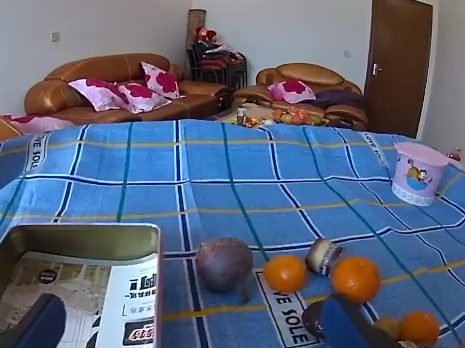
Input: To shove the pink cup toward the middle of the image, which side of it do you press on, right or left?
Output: right
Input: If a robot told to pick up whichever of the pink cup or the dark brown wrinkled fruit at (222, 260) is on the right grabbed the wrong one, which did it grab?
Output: the dark brown wrinkled fruit
